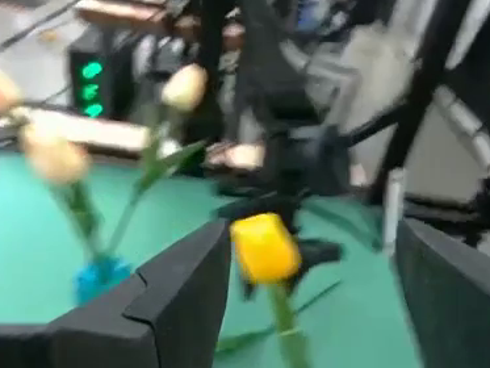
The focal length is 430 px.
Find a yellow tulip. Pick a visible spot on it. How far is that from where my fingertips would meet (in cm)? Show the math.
Where the fingertips would meet: pixel (319, 241), depth ≈ 11.0 cm
Yellow tulip: pixel (264, 243), depth ≈ 26.8 cm
Forward = object depth - fingertip depth = 26.8 - 11.0 = 15.8 cm
Right of the fingertips ≈ -2.0 cm
Down from the fingertips ≈ 3.0 cm
Total distance = √(forward² + right² + down²) = √(15.8² + (-2.0)² + 3.0²) = 16.2 cm
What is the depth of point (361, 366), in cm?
55.7
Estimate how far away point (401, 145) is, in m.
0.755
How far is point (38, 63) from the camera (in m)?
2.958
